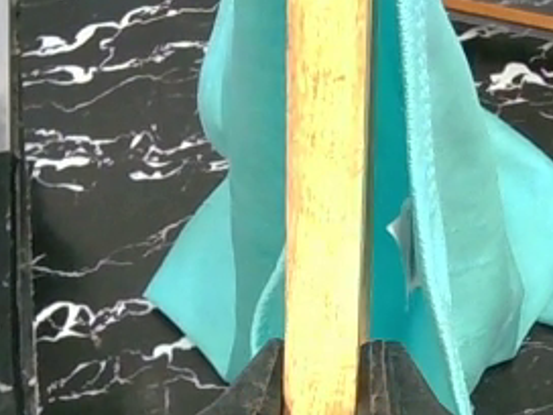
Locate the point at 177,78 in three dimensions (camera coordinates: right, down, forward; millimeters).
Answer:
(-72, -96, 621)

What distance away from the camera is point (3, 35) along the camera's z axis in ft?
2.211

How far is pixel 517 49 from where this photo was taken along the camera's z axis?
599 mm

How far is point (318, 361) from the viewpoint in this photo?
0.110 metres

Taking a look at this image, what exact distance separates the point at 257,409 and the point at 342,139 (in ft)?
0.123

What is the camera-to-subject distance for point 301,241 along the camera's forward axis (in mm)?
111

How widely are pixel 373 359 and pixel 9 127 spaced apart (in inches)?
20.85

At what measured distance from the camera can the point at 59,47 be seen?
65.9 centimetres

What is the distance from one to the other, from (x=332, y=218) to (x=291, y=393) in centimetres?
2.5

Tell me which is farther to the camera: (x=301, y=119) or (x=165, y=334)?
(x=165, y=334)

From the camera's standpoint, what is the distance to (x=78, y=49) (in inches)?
25.78

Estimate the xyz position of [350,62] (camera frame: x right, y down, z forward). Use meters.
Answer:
(0.010, -0.019, 0.108)

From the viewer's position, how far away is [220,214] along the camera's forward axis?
501 mm

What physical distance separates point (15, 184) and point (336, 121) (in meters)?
0.500

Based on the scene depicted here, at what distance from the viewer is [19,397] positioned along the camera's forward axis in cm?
47.6

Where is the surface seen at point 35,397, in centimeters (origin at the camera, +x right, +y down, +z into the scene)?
(-13.8, 11.0, 47.4)

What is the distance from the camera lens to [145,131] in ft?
1.941

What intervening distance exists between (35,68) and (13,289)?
0.666 feet

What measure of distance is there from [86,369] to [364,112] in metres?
0.403
